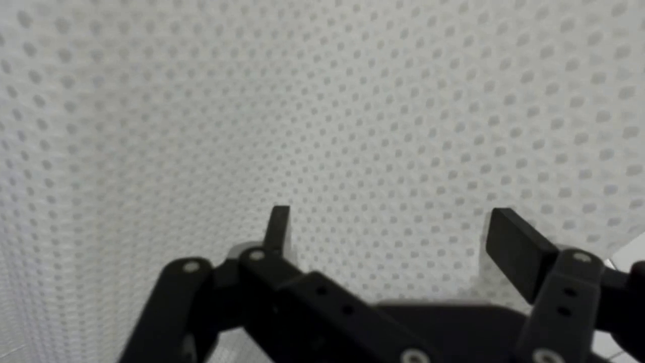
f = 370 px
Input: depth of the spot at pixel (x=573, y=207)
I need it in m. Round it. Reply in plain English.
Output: From where the picture was taken, the spot at pixel (x=573, y=207) is about 0.16 m away.
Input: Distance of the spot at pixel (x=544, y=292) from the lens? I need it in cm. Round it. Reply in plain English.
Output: Along the camera's viewing axis, the spot at pixel (x=544, y=292) is 9 cm out.
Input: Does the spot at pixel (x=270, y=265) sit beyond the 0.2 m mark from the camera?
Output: No.
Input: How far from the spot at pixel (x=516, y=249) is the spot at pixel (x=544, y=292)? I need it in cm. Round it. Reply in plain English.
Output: The segment joining the spot at pixel (x=544, y=292) and the spot at pixel (x=516, y=249) has a length of 5 cm.
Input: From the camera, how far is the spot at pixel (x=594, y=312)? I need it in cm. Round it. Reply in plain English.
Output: Seen from the camera, the spot at pixel (x=594, y=312) lies at a depth of 9 cm.
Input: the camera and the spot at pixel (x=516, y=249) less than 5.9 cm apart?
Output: No.
